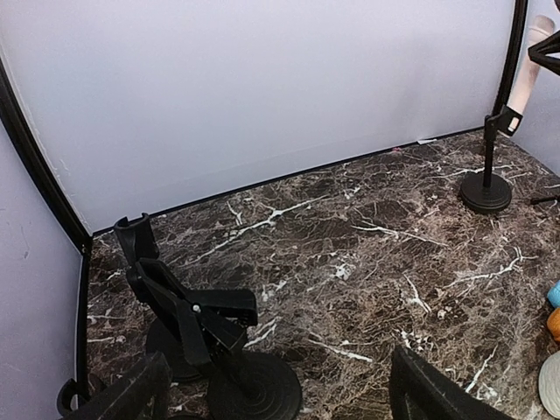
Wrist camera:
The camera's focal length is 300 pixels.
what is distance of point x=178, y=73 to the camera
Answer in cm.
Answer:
43.3 cm
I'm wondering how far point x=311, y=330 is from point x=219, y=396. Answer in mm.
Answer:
143 mm
